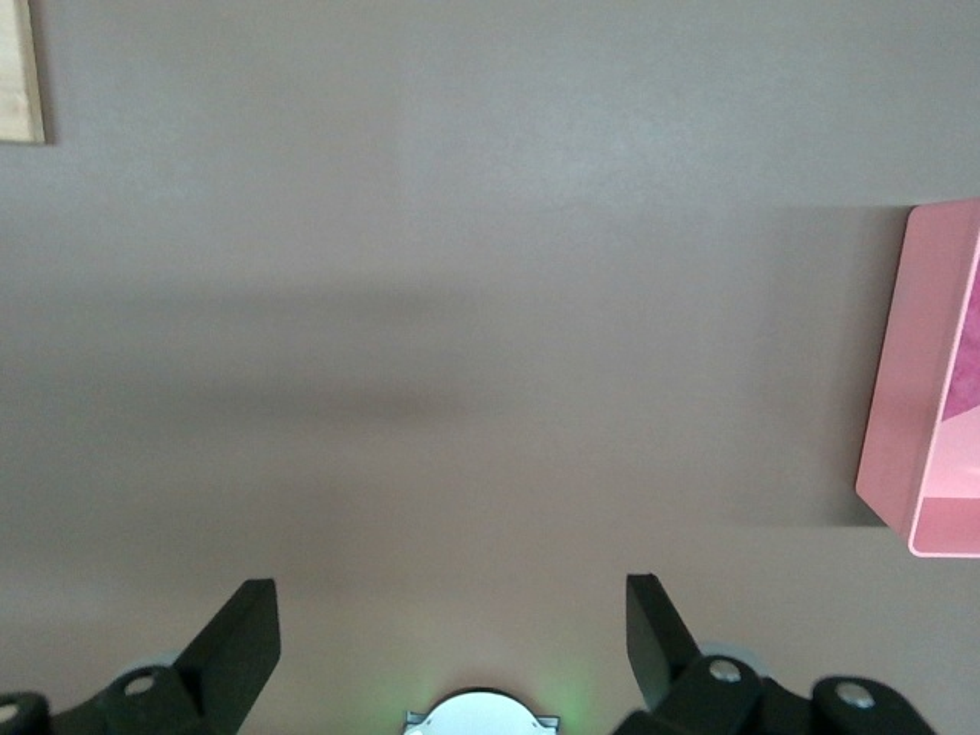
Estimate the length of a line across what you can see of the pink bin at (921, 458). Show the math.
Actual span ≈ 32.2 cm
Opposite edges: (917, 207), (917, 555)
Span in pixels = 555 - 207 = 348 px
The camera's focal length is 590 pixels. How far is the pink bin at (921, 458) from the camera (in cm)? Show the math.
Distance from the camera = focal length * actual span / span in pixels = 590 * 32.2 / 348 = 54.6 cm
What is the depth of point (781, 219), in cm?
55.7
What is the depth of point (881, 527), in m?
0.638
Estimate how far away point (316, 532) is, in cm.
64.3
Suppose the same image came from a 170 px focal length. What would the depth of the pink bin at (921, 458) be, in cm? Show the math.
Distance from the camera = focal length * actual span / span in pixels = 170 * 32.2 / 348 = 15.7 cm
